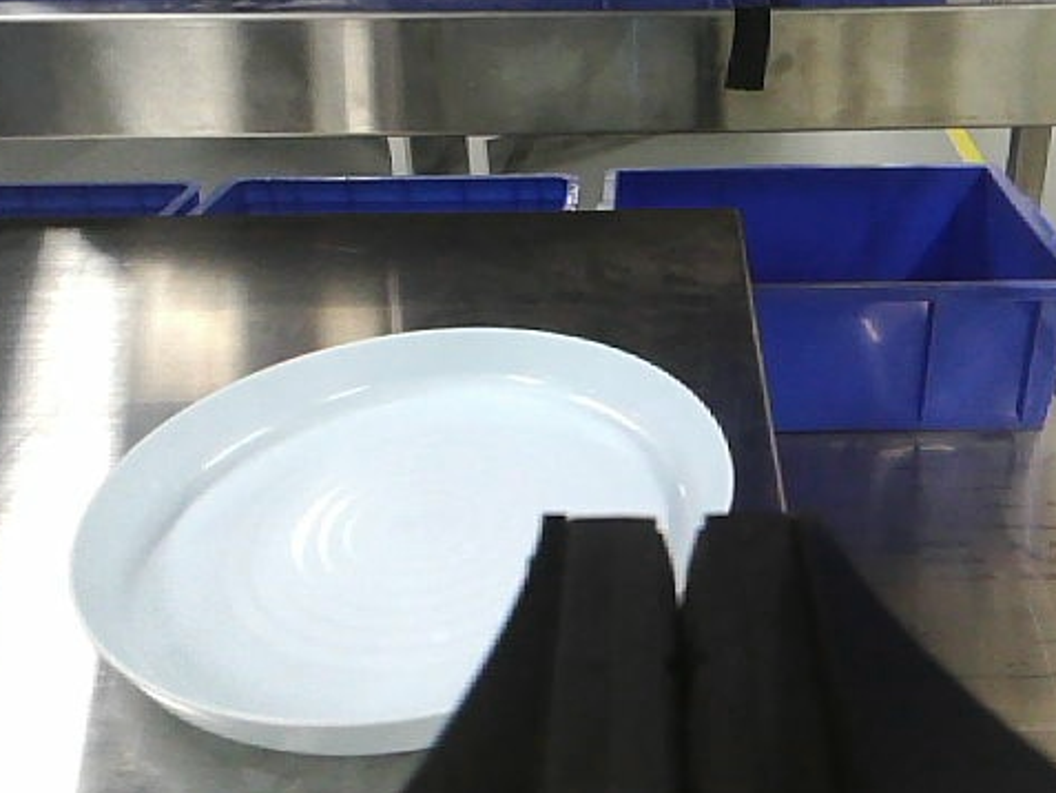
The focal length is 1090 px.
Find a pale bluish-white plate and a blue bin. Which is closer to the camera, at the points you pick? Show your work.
Pale bluish-white plate: at (299, 561), depth ≈ 29.8 cm
Blue bin: at (860, 306), depth ≈ 111.0 cm
Depths: 29.8 < 111.0
Closer: pale bluish-white plate
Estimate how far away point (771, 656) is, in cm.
9.2
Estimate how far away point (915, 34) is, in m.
0.52
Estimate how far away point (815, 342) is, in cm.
113.1
